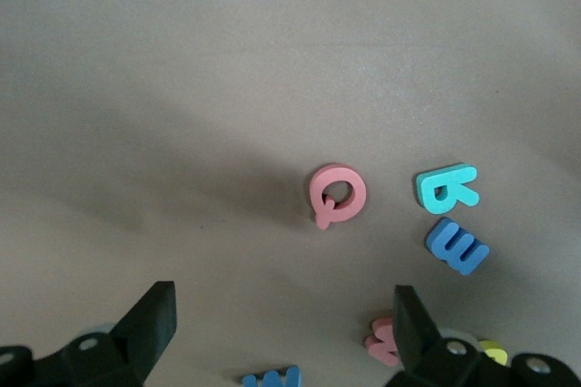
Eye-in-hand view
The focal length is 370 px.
For the fingers to point straight at the pink q-shaped letter near 335,194, how much horizontal and vertical travel is needed (cm)? Tell me briefly.
2.6 cm right and 3.9 cm up, then it's aligned.
Does the end effector need a leftward or rightward shift to align with the teal letter near 445,186? Tell me briefly.
Looks like right.
how far till the fingertips are even with the pink q-shaped letter near 335,194
(Unit: cm) Answer in a sentence.
It's 5.7 cm.
distance camera the teal letter near 445,186
(Unit: cm) Answer in a sentence.
I'd say 21.7 cm.
